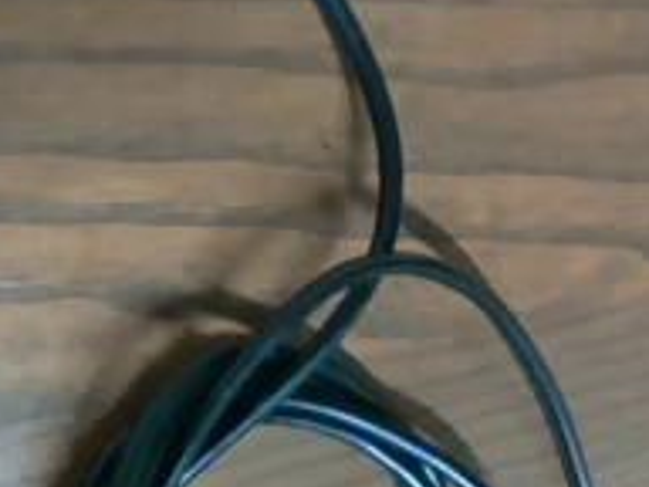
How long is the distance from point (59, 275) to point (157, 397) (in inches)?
1.14

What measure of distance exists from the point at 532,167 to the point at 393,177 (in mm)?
43

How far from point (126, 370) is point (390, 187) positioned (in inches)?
2.51

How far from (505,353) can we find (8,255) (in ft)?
0.39

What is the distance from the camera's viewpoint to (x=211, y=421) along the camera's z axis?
0.19 m

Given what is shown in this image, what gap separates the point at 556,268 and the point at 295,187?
0.07 m

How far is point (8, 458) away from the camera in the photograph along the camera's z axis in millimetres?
185

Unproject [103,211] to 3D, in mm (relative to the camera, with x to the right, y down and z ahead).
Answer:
(-39, -6, 192)

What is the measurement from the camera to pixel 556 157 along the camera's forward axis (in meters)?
0.25

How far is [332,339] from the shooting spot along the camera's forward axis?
208 mm

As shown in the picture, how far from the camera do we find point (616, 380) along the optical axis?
0.885 ft

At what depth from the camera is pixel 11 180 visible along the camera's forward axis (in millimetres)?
182

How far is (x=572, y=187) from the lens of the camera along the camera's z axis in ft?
0.84

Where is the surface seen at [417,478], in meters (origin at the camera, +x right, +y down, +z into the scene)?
(0.018, 0.048, 0.226)

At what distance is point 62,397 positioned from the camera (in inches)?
7.47

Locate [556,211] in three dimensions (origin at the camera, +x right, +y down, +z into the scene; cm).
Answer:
(5.1, -0.7, 25.5)

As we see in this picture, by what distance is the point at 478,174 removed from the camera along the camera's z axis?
241 mm

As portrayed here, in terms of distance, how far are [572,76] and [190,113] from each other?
0.10 metres
